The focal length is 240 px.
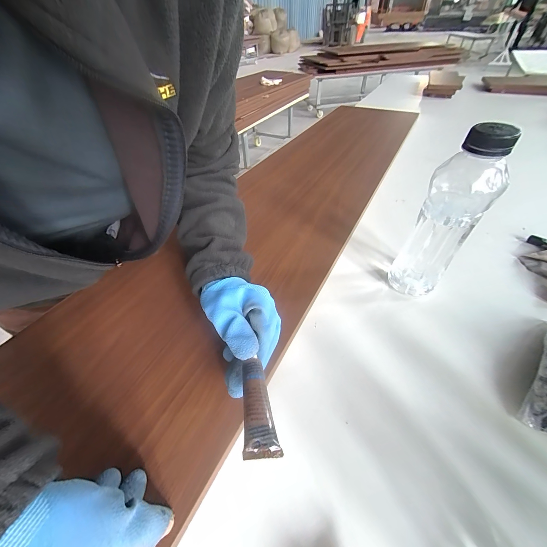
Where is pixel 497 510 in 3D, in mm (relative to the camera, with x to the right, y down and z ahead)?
(199, 210, 211)

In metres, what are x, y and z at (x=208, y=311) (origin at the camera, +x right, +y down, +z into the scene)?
(-0.068, 0.040, 0.253)

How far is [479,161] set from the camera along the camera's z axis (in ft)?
0.791

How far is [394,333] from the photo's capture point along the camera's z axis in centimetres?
32.8

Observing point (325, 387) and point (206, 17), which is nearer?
point (206, 17)

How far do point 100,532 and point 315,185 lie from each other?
0.617 metres

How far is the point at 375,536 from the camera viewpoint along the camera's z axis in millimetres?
202

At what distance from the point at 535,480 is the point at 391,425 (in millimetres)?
126

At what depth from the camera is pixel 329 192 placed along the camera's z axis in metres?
0.559

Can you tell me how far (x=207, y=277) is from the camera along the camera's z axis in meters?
0.284

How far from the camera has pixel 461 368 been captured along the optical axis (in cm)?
29.6

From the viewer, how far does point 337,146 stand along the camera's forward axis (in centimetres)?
77.7

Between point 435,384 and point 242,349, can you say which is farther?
point 435,384

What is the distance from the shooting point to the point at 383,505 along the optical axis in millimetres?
216

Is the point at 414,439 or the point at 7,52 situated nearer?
the point at 7,52

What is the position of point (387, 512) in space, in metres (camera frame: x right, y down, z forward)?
(0.102, 0.213, 0.213)

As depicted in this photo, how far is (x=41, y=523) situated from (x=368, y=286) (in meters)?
0.393

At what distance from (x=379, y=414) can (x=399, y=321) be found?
0.131m

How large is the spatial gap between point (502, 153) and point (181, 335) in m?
0.400

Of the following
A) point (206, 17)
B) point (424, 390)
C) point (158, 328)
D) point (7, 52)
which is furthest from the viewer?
point (158, 328)

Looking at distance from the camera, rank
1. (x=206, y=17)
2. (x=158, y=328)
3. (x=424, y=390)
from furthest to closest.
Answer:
(x=158, y=328) → (x=424, y=390) → (x=206, y=17)

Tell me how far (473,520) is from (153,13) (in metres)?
0.454

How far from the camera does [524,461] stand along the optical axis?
0.762 feet
